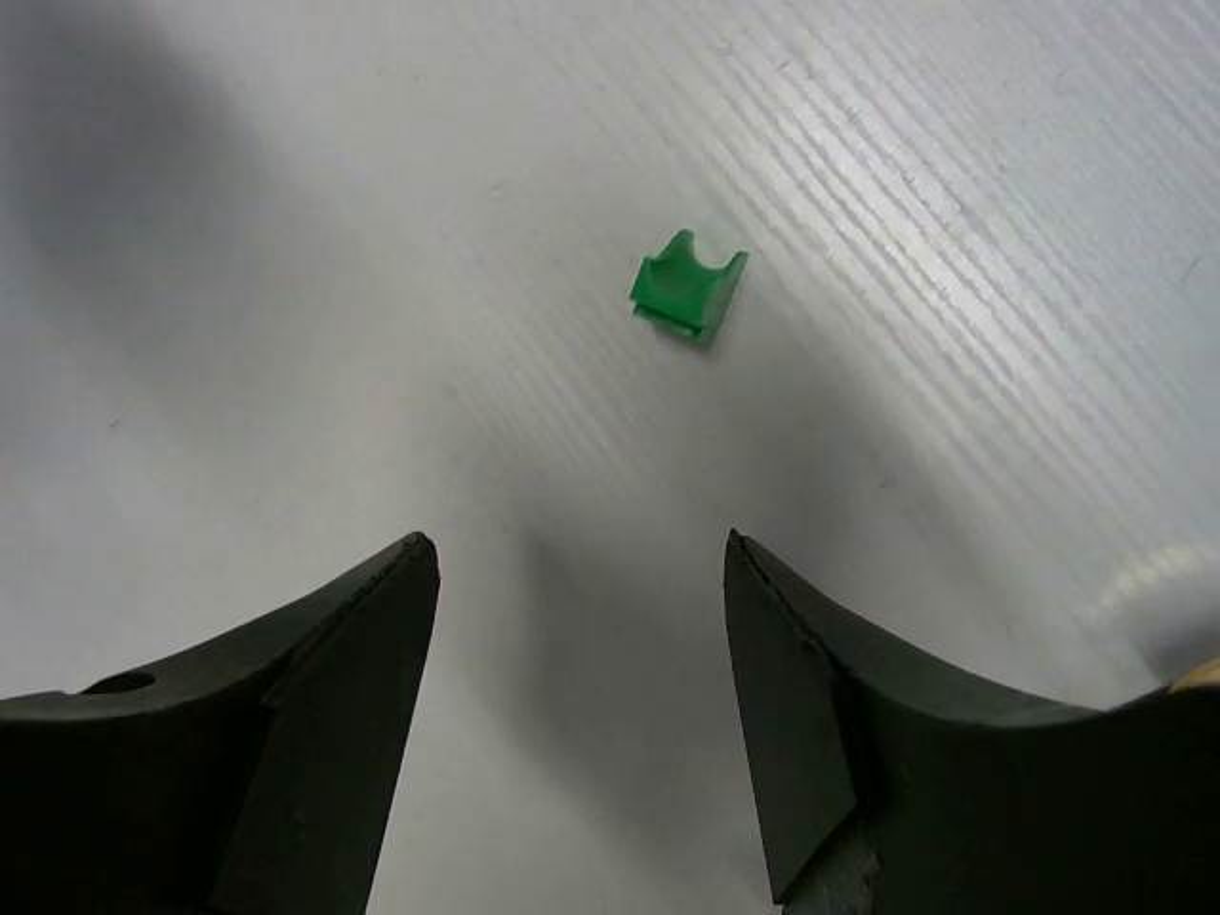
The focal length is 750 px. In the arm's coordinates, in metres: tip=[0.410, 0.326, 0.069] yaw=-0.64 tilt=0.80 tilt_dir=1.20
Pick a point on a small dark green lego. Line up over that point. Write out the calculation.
Small dark green lego: pixel (679, 294)
Going straight down, the gripper lands at: (634, 510)
Gap right in the image ≈ 0.015 m
Gap up in the image ≈ 0.052 m
Image right, in the arm's axes = (cos(yaw), sin(yaw)) = (cos(-0.64), sin(-0.64)) = (0.802, -0.597)
Image up, in the arm's axes = (-sin(yaw), cos(yaw)) = (0.597, 0.802)
Move = gap right × image right + gap up × image up = 0.015 × (0.802, -0.597) + 0.052 × (0.597, 0.802) = (0.043, 0.033) m
Target = tip + move = (0.410, 0.326) + (0.043, 0.033) = (0.453, 0.359) m
Length of the move = √(0.043² + 0.033²) = 0.054 m
Lined up before moving (within 0.02 m)? 0.054 ≥ 0.02, so no
